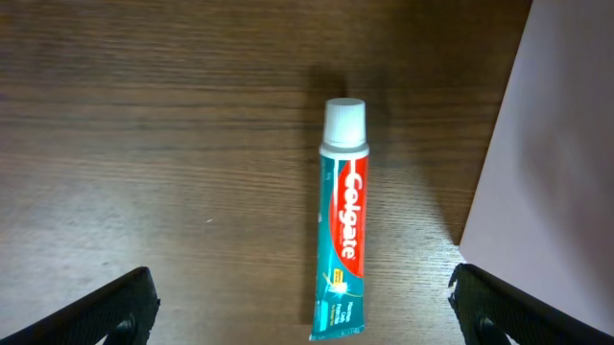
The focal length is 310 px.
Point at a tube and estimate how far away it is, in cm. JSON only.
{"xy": [343, 149], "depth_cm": 13.3}
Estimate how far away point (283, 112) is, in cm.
14.7
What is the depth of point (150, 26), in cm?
13.2
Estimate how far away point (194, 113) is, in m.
0.15
